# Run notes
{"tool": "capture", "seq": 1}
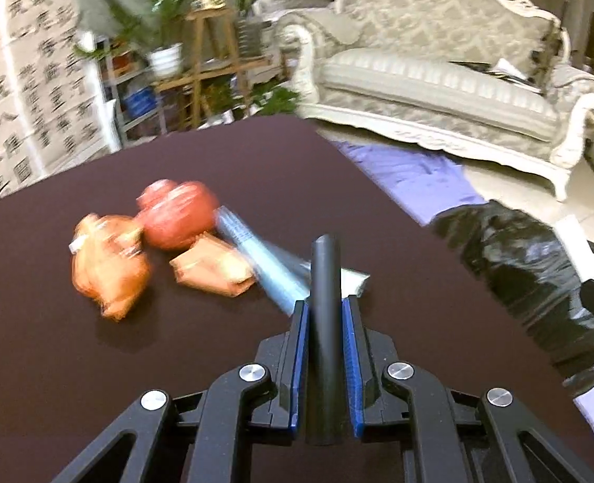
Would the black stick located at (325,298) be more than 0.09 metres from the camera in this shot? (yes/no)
yes
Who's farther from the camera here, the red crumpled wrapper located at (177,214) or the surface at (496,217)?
the surface at (496,217)
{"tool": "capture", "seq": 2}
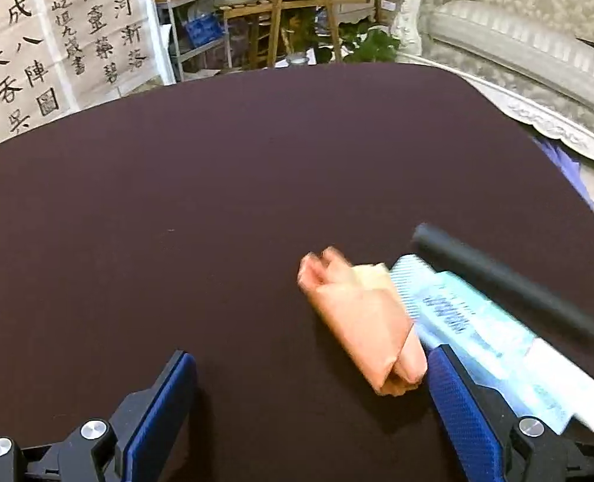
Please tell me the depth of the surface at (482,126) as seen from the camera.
about 0.227 metres
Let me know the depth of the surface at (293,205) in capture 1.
about 0.268 metres
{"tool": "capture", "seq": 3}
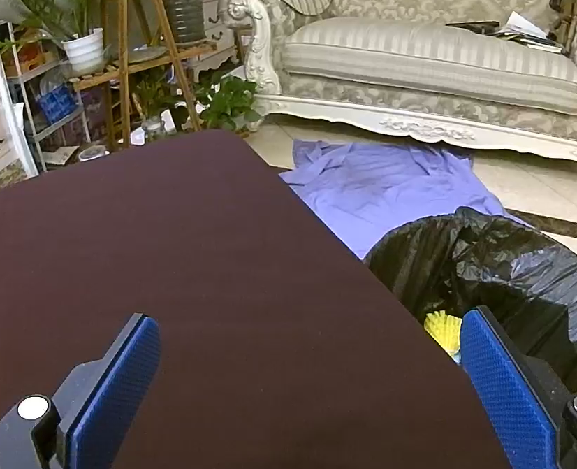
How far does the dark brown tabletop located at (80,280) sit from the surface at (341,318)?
about 0.197 metres
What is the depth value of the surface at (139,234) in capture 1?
about 0.234 metres
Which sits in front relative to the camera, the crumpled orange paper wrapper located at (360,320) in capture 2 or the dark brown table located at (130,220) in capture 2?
the crumpled orange paper wrapper
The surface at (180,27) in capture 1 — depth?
about 1.124 metres
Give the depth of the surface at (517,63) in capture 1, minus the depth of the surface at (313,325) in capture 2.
1.292 metres
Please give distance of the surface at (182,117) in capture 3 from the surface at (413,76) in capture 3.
about 0.920 metres
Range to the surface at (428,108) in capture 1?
about 1.402 metres
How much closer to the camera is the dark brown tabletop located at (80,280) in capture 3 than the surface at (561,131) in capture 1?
0.803 metres
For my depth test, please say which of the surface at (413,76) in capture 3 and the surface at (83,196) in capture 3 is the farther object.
the surface at (413,76) in capture 3
